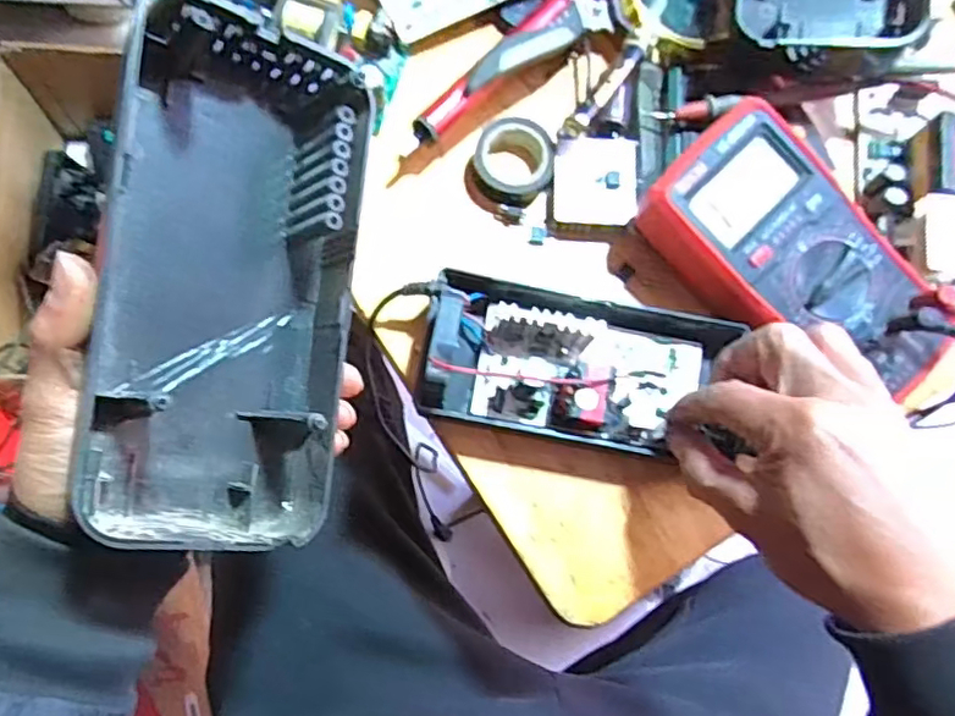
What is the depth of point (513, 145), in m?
0.41
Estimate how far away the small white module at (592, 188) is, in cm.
42.4
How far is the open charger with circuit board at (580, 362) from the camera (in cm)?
38.8
